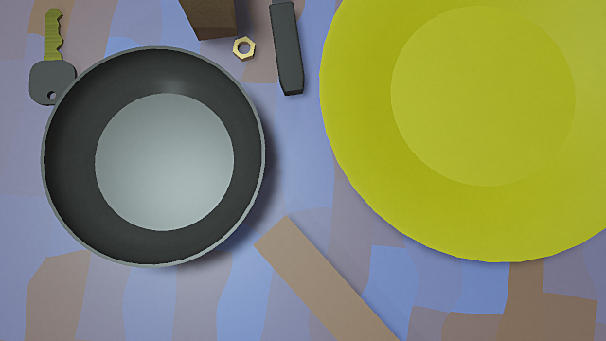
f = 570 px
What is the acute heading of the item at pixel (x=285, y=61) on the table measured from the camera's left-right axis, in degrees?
~82 deg
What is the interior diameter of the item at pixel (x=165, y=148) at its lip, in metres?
~0.091 meters
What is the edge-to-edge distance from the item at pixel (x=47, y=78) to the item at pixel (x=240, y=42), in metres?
~0.075 meters
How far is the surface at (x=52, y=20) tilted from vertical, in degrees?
~89 deg
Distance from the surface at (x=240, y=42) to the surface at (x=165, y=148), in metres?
~0.060 meters
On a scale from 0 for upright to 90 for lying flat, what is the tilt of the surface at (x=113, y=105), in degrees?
~56 deg
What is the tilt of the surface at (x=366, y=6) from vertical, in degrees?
~64 deg
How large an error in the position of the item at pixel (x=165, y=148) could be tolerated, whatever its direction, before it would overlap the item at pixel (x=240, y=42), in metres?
~0.019 meters
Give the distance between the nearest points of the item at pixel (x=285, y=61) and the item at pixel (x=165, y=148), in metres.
~0.020 meters
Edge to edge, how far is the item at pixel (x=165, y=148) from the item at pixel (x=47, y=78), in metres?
~0.016 meters
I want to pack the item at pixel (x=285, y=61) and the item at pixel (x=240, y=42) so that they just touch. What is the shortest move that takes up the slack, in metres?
~0.009 meters
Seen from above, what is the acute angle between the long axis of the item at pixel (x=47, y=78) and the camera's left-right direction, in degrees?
~88 deg
